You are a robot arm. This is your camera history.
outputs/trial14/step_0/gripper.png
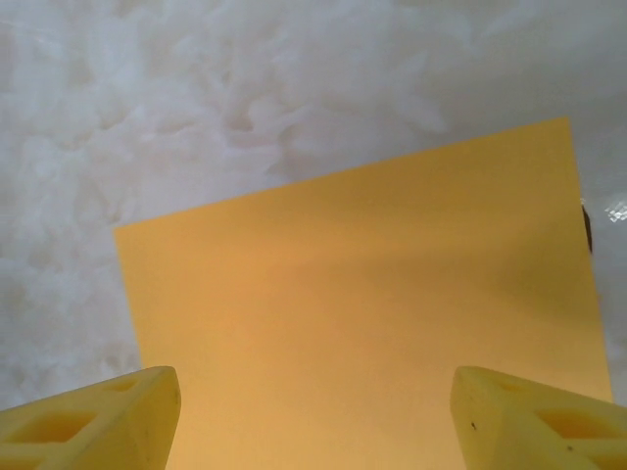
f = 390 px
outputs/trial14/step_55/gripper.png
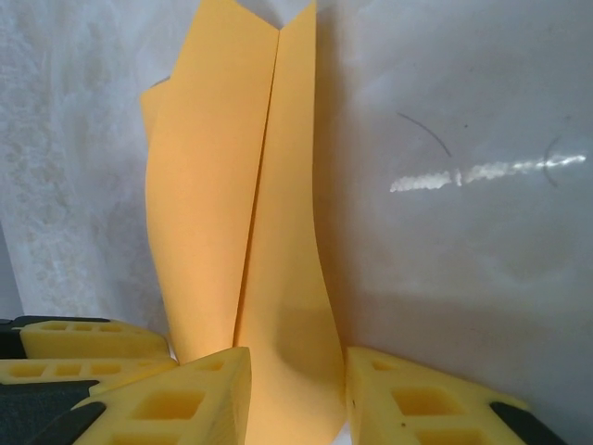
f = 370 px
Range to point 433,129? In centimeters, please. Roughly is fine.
7
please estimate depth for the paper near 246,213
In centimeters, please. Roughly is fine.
10
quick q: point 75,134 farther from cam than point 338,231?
Yes.
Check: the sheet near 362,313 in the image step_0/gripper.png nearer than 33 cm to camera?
Yes.
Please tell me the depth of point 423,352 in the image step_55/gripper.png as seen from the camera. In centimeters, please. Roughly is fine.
8
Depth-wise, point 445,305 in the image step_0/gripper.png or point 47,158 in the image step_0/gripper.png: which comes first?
point 445,305 in the image step_0/gripper.png
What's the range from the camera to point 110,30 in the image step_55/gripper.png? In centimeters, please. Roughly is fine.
15
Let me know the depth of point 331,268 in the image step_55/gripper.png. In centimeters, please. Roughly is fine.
9
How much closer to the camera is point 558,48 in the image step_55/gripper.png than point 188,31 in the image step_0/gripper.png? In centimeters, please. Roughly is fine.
10
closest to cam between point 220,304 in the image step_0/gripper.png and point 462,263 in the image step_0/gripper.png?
point 462,263 in the image step_0/gripper.png
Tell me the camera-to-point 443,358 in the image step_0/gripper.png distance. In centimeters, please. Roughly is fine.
13
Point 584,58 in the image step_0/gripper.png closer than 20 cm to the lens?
Yes.
